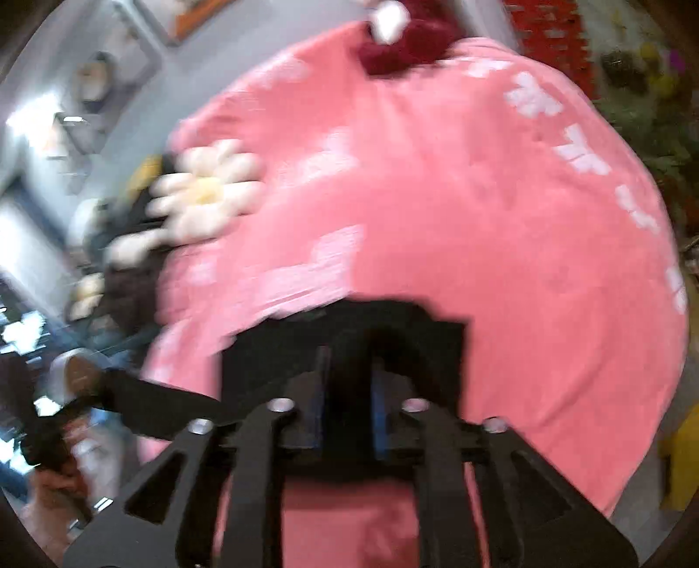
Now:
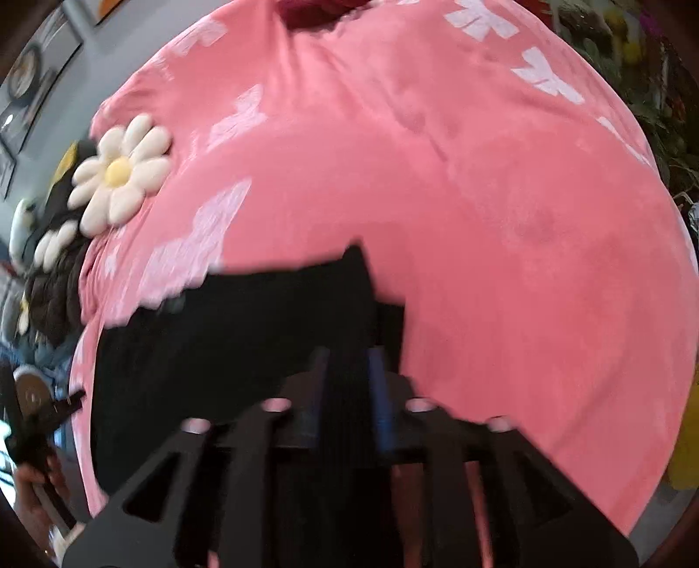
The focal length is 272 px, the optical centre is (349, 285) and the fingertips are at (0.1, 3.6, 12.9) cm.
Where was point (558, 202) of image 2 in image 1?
[574, 264]
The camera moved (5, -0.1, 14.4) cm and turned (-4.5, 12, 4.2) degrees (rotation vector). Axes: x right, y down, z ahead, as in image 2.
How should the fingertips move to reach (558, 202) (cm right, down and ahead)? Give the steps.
In image 1: (574, 264)
Lens distortion: too large to triangulate
Depth by eye ≈ 16.8 cm
Right of the camera ≈ 17.4 cm
Down from the camera ≈ -6.9 cm
From the fingertips = (right, down, depth) - fingertips = (17.4, -6.9, 16.8) - (0.1, 3.6, 12.9) = (17.3, -10.5, 3.9) cm
Is that point where the fingertips would close? no
